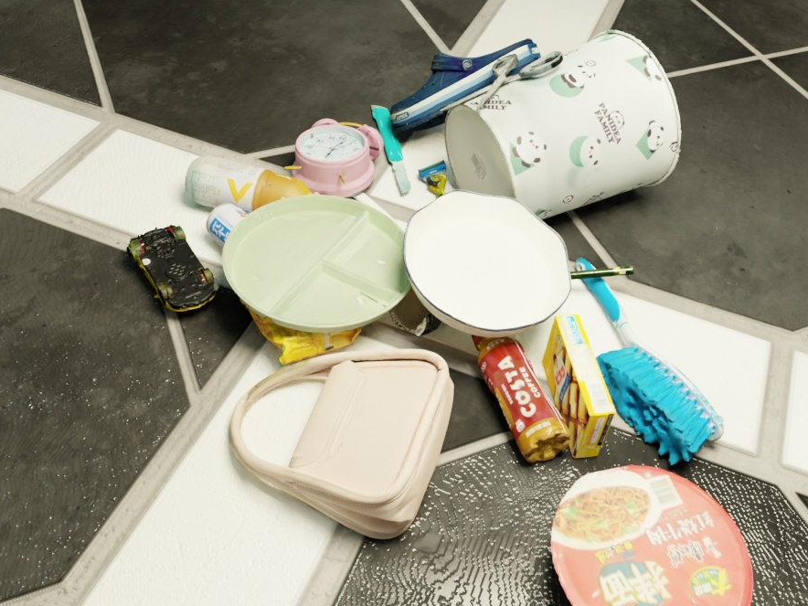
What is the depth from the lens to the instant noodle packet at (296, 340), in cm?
99.2
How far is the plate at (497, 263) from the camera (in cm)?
99.4
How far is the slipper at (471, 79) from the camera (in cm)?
122.5
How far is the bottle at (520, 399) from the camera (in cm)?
95.2
